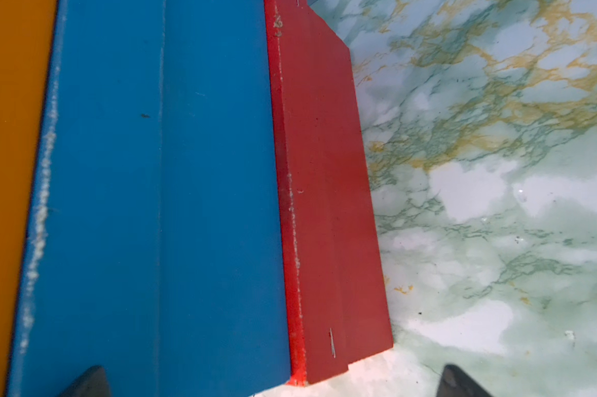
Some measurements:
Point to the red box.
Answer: [321, 181]
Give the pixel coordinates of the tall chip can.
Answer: Tall chip can not found
